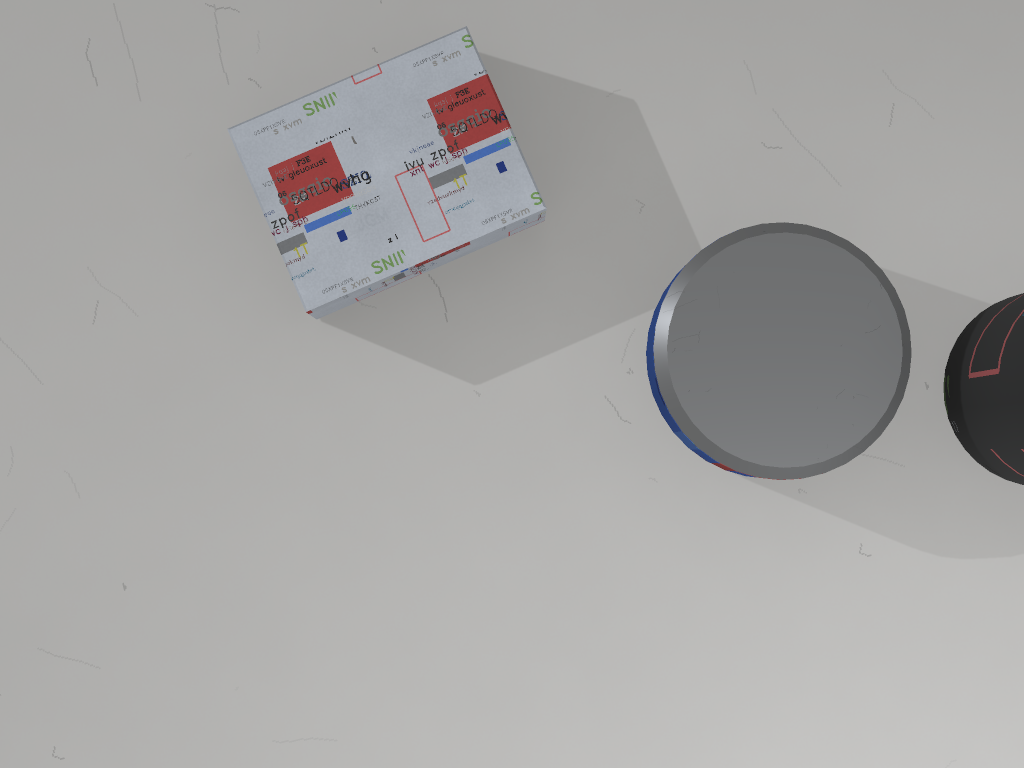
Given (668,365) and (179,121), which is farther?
(179,121)

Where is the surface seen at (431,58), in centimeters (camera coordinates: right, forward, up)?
(-2.7, 49.5, 10.8)

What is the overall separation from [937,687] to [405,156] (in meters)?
0.258

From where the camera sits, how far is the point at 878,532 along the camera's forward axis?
0.517 m

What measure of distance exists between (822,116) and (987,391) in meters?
0.119

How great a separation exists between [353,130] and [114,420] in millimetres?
132

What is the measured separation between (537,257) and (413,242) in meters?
0.051

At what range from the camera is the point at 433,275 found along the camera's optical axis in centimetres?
52.1

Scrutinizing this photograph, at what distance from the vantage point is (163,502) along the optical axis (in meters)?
0.518

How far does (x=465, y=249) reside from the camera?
0.507 meters

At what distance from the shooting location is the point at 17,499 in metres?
0.518

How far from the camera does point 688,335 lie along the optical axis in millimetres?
485

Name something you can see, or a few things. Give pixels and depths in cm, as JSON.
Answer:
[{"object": "can", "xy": [779, 352], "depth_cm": 48.5}]

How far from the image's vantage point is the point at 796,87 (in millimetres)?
524

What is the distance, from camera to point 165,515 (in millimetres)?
517

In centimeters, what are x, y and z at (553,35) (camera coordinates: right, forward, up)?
(1.5, 52.5, 12.3)

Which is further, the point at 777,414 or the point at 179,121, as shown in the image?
the point at 179,121

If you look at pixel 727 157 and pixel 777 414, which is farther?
pixel 727 157
